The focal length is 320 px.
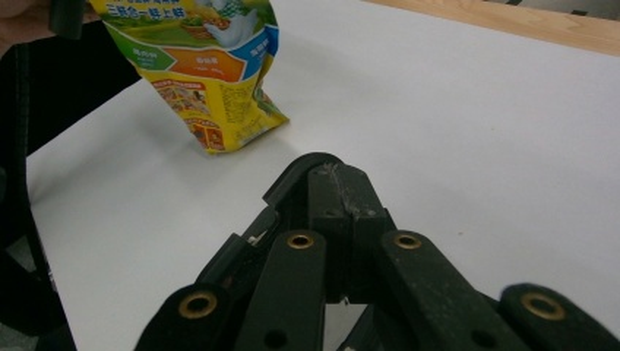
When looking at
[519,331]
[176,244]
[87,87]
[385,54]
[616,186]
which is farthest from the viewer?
[87,87]

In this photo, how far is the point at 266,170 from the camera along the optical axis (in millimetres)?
318

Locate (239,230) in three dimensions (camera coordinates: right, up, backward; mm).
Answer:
(-63, -50, -285)

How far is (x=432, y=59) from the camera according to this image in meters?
0.35

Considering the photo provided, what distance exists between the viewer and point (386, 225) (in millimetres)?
86

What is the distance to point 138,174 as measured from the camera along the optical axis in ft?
1.19

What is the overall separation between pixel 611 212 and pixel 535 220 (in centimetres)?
4.5

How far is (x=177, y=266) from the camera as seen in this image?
11.04 inches

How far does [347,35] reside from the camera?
1.360 ft

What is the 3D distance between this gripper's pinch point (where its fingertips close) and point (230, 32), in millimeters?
168

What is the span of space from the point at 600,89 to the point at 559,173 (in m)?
0.10

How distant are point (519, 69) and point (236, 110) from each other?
274 millimetres

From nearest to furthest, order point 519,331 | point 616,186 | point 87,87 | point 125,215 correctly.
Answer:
point 519,331 < point 616,186 < point 125,215 < point 87,87

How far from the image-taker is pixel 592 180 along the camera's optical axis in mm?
228

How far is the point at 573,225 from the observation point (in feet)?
0.70

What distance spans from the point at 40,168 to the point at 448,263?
0.52 m

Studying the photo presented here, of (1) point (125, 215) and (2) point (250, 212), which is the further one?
(1) point (125, 215)

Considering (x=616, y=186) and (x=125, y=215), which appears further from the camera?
(x=125, y=215)

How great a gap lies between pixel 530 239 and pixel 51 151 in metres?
0.56

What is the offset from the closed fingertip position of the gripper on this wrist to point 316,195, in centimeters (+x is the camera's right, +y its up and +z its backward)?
(-0.7, 0.1, 1.7)

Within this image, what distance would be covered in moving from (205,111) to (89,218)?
184mm

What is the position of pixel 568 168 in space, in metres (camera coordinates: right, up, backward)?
(0.195, 0.005, -0.238)

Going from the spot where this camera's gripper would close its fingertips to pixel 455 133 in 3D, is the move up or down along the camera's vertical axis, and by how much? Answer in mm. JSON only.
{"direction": "up", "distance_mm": 43}

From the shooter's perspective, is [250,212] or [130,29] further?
[250,212]

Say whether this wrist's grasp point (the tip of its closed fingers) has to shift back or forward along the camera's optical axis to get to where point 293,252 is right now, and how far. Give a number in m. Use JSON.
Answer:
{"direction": "back", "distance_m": 0.043}

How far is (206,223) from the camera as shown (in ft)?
0.98

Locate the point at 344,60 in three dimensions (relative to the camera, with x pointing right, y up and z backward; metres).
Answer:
(0.043, 0.139, -0.386)
